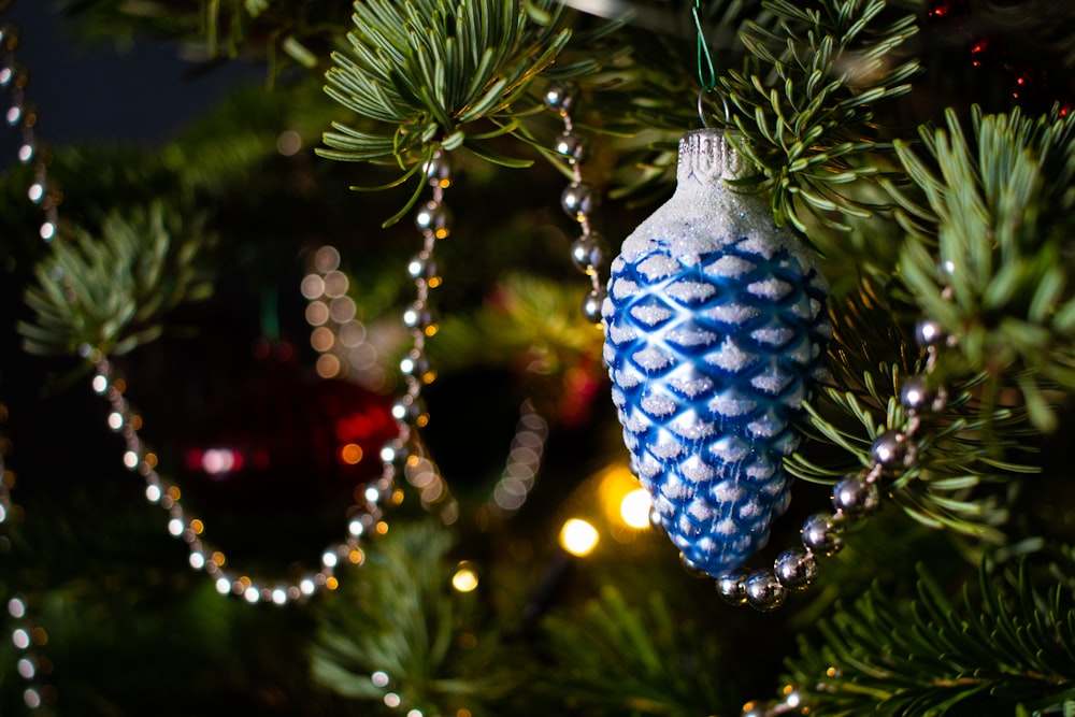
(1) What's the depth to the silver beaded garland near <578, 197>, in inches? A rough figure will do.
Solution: 12 inches
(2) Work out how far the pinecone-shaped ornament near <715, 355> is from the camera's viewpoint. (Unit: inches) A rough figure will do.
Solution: 10 inches
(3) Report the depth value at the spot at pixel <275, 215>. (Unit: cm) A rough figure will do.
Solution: 48 centimetres
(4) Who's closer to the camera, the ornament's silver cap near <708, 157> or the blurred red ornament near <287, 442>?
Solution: the ornament's silver cap
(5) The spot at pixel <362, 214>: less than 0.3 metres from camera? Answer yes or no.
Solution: no
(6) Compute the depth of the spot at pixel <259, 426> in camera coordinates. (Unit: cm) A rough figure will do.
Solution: 46 centimetres
